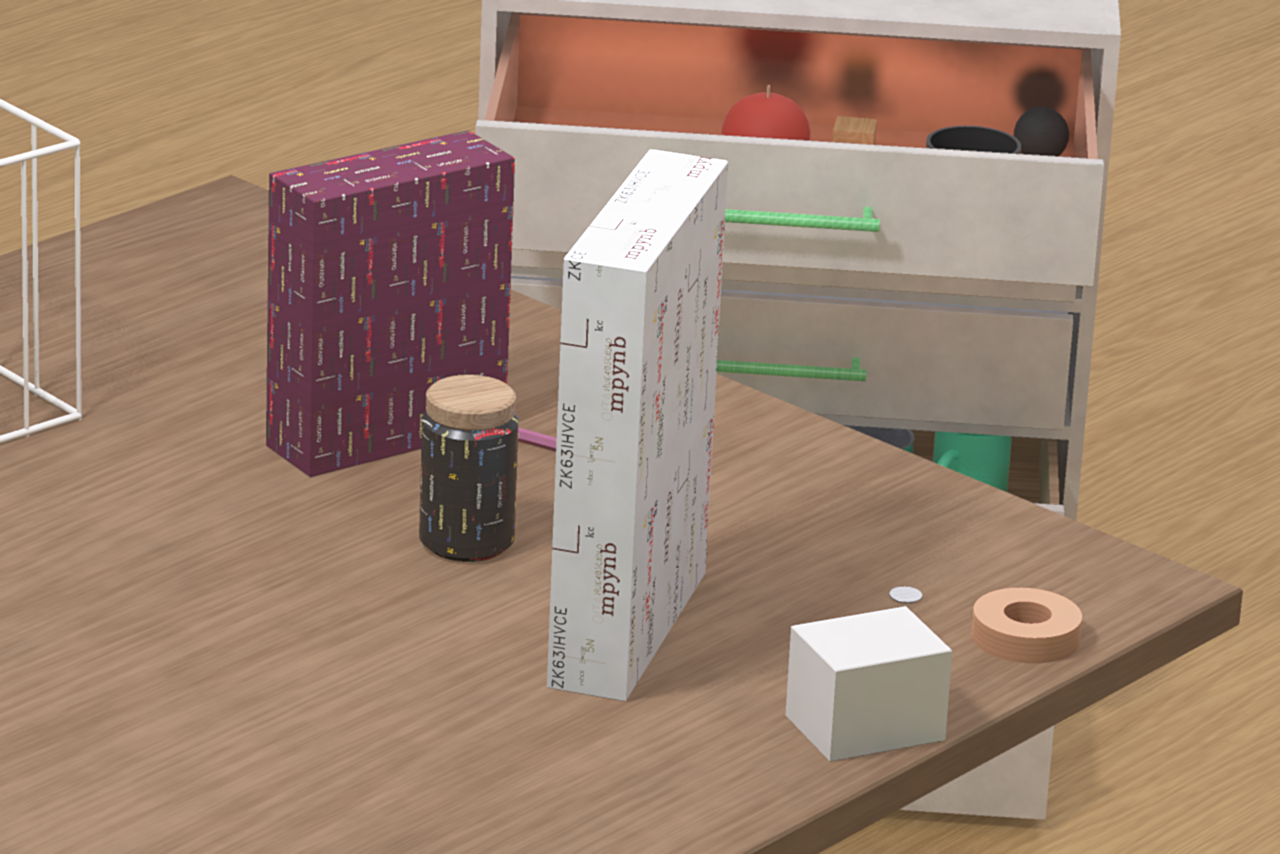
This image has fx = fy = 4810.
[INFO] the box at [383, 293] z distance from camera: 10.9 ft
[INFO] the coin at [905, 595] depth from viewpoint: 10.5 ft
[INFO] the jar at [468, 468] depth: 10.5 ft
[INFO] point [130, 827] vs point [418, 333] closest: point [130, 827]
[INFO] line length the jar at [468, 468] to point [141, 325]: 1.5 ft
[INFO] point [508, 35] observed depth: 13.9 ft
